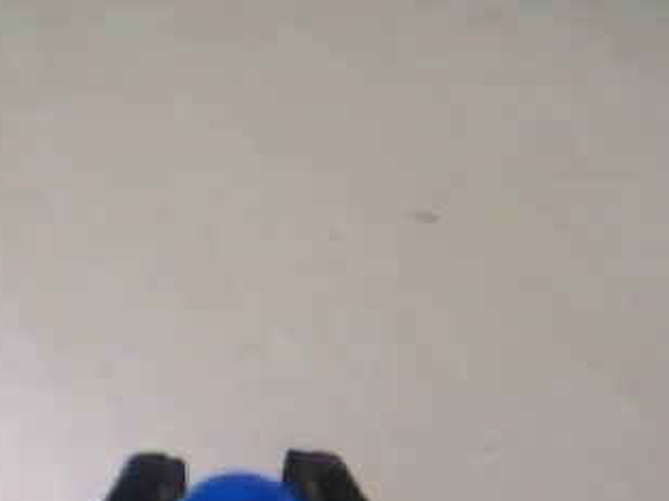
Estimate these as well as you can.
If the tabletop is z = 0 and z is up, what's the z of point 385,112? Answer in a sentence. Point 385,112 is 0.0 centimetres above the tabletop.
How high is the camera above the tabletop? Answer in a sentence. The camera is 21.8 centimetres above the tabletop.
